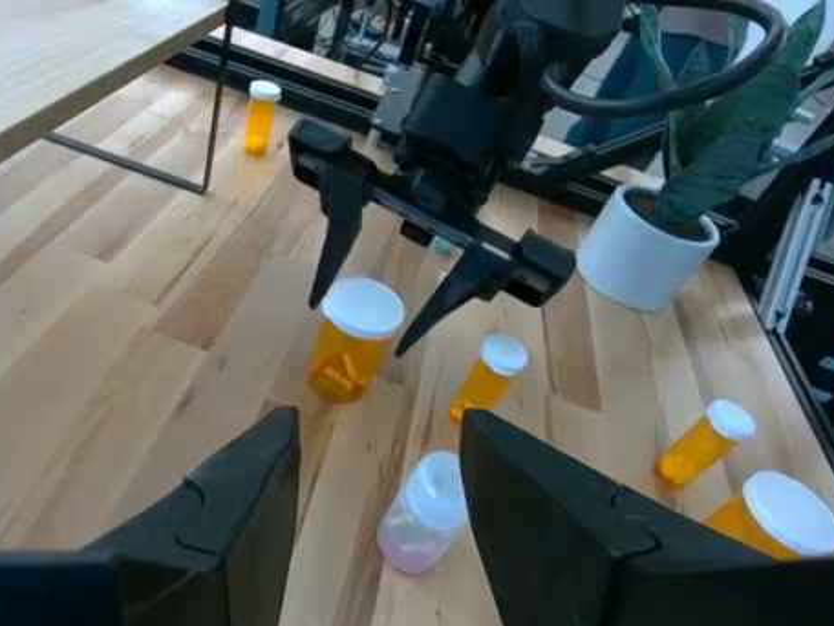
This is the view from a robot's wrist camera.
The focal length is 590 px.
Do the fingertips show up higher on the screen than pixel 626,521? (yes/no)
Yes

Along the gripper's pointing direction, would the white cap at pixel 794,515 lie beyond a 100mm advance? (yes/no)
Yes

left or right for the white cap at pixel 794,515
Right

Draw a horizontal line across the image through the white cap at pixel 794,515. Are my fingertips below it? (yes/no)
No

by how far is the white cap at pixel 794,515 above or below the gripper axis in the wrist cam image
Down: 132mm

